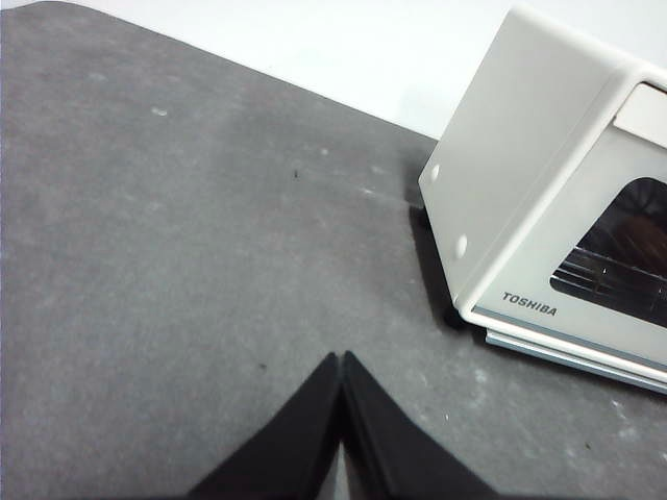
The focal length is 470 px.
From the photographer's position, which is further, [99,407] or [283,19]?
[283,19]

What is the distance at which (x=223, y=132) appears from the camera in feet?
1.619

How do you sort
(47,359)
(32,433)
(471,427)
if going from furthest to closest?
1. (471,427)
2. (47,359)
3. (32,433)

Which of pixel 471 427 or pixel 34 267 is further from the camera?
pixel 471 427

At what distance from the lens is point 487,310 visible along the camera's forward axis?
1.074 ft

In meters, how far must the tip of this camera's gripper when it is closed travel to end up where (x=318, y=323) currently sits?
0.191

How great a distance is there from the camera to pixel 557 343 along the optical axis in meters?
0.340

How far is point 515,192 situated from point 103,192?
0.937ft

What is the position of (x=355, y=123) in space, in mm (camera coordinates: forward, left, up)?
(678, -21, 183)

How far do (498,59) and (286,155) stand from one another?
0.227 m

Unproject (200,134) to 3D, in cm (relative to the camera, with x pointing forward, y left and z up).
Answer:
(47.1, 14.0, 11.5)

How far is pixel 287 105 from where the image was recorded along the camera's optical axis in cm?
63.0

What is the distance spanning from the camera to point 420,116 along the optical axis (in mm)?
741

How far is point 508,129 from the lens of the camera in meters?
0.341

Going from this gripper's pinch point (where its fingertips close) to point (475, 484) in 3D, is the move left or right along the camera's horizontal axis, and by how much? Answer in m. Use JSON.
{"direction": "right", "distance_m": 0.018}

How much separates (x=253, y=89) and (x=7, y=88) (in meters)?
0.293

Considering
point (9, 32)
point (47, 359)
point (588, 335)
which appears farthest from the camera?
point (9, 32)

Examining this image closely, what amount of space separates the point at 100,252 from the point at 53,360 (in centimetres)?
8.5

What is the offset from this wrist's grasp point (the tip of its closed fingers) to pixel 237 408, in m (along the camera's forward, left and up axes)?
(0.117, 0.054, -0.051)

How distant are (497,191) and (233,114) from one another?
33.5 centimetres

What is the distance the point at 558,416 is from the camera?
12.89 inches

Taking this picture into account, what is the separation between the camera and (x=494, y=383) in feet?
1.081

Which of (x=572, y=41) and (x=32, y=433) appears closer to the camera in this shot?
(x=32, y=433)

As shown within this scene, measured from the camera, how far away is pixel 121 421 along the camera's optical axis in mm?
214

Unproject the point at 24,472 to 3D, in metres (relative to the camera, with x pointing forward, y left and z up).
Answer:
(0.184, 0.124, -0.087)

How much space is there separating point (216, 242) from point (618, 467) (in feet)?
1.017

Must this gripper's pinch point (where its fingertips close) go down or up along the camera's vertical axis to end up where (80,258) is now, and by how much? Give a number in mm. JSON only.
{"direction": "up", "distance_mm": 25}
